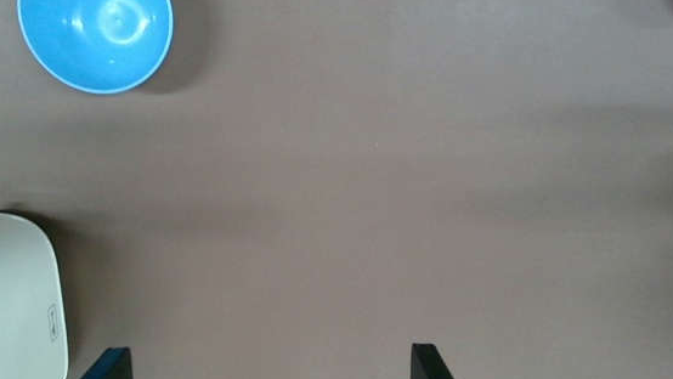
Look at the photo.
Would pulling the blue bowl at column 94, row 1 to the left bring it closer to the centre of the photo?
No.

Suppose a robot must pull the blue bowl at column 94, row 1, not push it, so it ends up further off-centre in the image. Which side of the blue bowl at column 94, row 1 should the gripper hold, left or right?
Left.

